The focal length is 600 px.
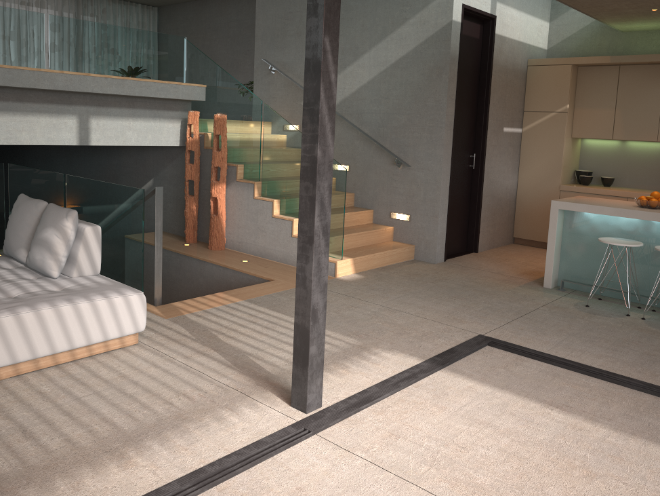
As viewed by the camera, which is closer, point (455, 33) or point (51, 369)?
point (51, 369)

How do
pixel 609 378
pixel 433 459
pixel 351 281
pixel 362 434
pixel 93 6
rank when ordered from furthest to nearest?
pixel 93 6 > pixel 351 281 > pixel 609 378 > pixel 362 434 > pixel 433 459

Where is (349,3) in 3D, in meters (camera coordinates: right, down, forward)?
(0.25, -3.10, 7.38)

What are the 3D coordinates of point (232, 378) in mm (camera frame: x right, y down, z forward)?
(-589, 784, 3702)

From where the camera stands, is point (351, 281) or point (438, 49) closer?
point (351, 281)

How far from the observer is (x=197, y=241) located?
764 centimetres

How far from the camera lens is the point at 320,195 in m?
3.09

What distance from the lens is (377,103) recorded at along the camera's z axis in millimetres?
7301

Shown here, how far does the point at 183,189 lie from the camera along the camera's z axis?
7.79 metres

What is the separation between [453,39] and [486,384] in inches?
166

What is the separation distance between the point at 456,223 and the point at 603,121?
2.39 metres

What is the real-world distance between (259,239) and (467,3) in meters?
3.59

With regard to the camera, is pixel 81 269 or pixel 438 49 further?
pixel 438 49

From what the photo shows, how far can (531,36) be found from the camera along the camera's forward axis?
800 centimetres

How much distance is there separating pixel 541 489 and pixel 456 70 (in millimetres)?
5031

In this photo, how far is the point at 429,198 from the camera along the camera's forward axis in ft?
22.9

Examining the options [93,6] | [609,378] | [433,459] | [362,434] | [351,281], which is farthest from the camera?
[93,6]

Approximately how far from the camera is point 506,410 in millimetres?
3510

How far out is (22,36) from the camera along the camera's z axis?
19.0 ft

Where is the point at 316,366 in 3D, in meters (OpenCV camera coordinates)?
(-0.08, 0.64, 3.30)

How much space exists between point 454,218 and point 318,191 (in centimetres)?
469

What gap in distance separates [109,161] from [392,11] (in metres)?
4.82

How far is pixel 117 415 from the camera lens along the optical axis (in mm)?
3189
